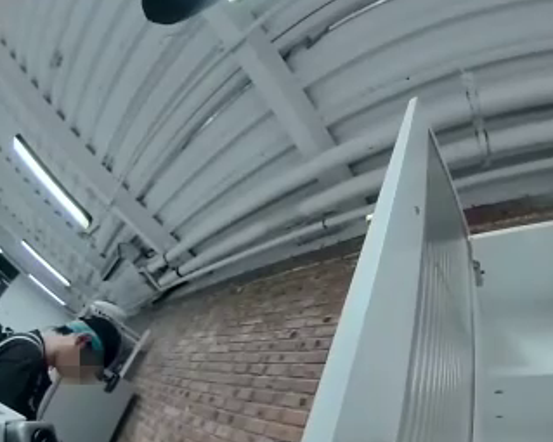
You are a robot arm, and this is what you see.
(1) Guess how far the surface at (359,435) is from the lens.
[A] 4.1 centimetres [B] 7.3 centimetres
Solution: [B] 7.3 centimetres
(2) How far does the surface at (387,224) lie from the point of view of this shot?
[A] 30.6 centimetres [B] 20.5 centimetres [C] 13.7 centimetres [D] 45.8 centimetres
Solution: [C] 13.7 centimetres
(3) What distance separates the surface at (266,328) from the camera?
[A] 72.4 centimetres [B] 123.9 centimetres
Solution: [B] 123.9 centimetres
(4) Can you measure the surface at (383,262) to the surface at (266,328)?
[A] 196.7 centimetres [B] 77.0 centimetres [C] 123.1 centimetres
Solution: [C] 123.1 centimetres
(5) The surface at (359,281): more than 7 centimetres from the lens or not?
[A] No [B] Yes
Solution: [B] Yes
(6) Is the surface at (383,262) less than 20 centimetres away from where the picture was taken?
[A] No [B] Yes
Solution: [B] Yes
